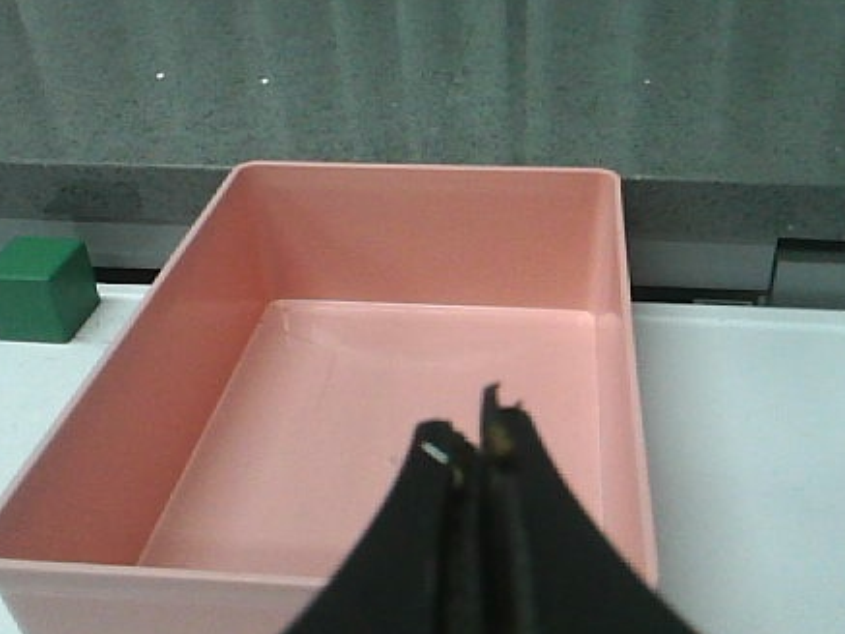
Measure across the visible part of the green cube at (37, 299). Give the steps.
True span: about 6.6 cm
Opposite edges: (37, 238), (37, 341)
Apparent span = 341 - 238 = 103 px
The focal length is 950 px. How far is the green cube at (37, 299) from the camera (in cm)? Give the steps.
Distance from the camera = focal length * true span / apparent span = 950 * 6.6 / 103 = 60.9 cm
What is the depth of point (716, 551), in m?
0.46
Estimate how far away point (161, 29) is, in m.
0.85
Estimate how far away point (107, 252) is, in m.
0.66
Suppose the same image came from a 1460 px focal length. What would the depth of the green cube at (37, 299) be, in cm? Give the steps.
Distance from the camera = focal length * true span / apparent span = 1460 * 6.6 / 103 = 93.6 cm
